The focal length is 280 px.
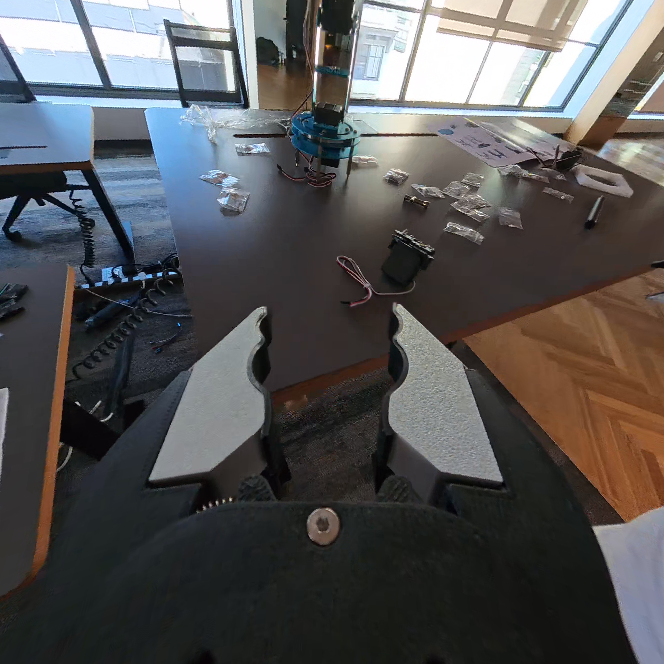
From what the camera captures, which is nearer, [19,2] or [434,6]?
[19,2]

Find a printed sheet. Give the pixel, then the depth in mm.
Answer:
(481, 141), 775 mm

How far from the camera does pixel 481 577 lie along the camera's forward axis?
0.044 m

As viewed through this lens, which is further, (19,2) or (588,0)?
(588,0)

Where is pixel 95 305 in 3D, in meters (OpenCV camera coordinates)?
(-1.289, -0.142, 1.517)

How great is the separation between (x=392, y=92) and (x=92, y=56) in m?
3.244

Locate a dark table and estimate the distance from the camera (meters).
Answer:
(287, 230), 0.403 meters

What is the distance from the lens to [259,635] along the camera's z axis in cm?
3.9

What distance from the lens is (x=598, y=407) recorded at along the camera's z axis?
1572mm

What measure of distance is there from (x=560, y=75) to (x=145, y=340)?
7.012m

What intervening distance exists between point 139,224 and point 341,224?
7.265ft

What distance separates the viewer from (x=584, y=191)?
661 mm

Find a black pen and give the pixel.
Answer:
(595, 212)

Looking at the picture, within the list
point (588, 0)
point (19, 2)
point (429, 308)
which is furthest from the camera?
point (588, 0)

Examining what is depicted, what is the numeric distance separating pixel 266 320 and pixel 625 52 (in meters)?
7.348

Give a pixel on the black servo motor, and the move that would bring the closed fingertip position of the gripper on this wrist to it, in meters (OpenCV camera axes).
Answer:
(407, 259), offset (0.093, -0.074, 0.186)

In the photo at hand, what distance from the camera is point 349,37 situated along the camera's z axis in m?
0.397

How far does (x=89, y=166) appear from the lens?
1.191 metres

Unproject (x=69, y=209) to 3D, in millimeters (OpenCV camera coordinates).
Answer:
(-1727, -807, 1835)

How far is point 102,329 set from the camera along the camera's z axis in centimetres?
145.0

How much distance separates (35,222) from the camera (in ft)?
6.151
